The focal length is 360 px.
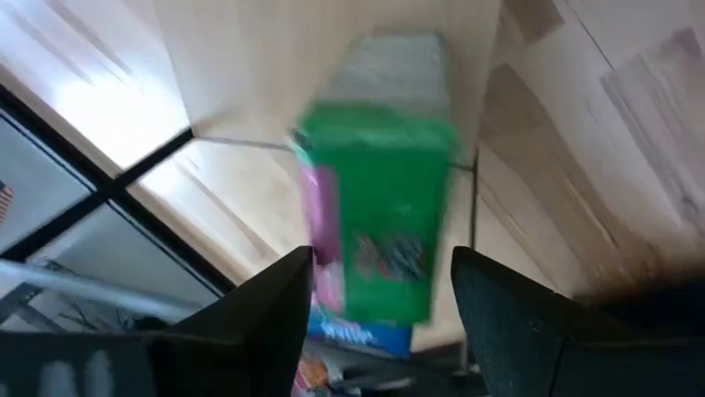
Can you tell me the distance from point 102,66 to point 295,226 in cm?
21.8

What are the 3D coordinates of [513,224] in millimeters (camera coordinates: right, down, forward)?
(125, 18, 281)

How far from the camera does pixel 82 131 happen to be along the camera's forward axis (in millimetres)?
358

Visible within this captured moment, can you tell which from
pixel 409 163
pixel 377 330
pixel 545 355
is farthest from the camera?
pixel 377 330

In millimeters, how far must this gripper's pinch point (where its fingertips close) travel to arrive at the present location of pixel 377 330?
101

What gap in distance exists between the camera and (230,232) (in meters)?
0.38

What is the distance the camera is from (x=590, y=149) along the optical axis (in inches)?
9.15

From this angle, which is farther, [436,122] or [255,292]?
[436,122]

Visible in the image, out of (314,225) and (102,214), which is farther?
(102,214)

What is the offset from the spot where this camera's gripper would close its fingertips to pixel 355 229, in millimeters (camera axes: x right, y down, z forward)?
(-10, -10, 2)

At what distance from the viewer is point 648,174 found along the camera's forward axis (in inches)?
9.11

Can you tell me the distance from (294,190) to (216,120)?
9.9 cm

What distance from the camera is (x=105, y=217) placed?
1.327 ft

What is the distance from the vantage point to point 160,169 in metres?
0.36

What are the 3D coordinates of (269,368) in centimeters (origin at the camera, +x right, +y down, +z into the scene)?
(-1.6, 3.1, 6.6)

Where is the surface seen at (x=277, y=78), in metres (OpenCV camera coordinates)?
(-0.048, -0.075, 0.217)

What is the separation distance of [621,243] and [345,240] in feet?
0.83

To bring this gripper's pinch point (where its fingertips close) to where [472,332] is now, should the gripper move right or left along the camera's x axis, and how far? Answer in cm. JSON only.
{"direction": "right", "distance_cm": 2.0}

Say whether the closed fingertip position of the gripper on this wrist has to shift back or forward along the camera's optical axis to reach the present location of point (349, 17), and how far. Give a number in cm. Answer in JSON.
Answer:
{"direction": "forward", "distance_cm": 7.6}

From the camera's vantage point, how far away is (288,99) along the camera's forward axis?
0.22 m

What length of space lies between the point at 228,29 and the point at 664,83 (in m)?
0.25

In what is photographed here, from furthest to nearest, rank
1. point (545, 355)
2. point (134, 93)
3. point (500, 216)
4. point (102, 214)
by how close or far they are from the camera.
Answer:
point (102, 214)
point (134, 93)
point (500, 216)
point (545, 355)

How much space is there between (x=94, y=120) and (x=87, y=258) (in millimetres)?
227

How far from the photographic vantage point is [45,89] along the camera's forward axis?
13.38 inches

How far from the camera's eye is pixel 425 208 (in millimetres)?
104
